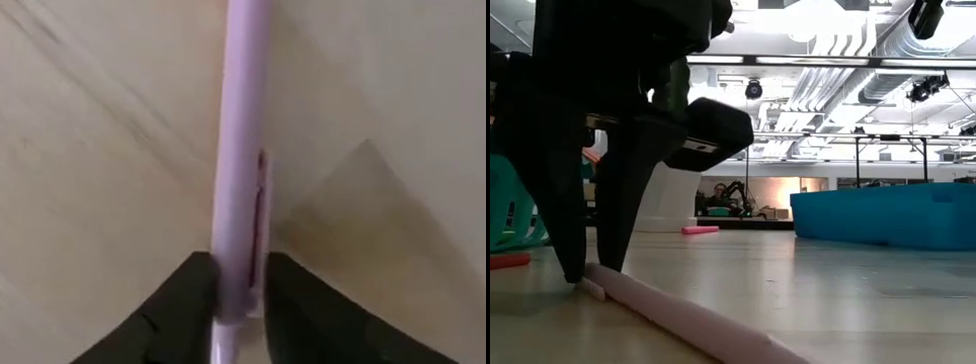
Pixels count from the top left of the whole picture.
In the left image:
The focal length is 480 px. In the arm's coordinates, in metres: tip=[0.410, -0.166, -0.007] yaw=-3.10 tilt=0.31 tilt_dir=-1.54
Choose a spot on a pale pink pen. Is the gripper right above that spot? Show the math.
Pale pink pen: at (240, 130)
Where the gripper would land: (246, 276)
Offset right in the image ≈ -0.002 m
Offset up in the image ≈ 0.033 m
Image right, in the arm's axes = (cos(yaw), sin(yaw)) = (cos(-3.10), sin(-3.10)) = (-0.999, -0.042)
Image up, in the arm's axes = (-sin(yaw), cos(yaw)) = (0.042, -0.999)
Move = offset right × image right + offset up × image up = -0.002 × (-0.999, -0.042) + 0.033 × (0.042, -0.999) = (0.003, -0.033) m
Goal = tip + move = (0.410, -0.166) + (0.003, -0.033) = (0.413, -0.199) m
Distance to move = √(0.003² + (-0.033)²) = 0.033 m
Lined up (within 0.02 m)? 0.033 ≥ 0.02, so no
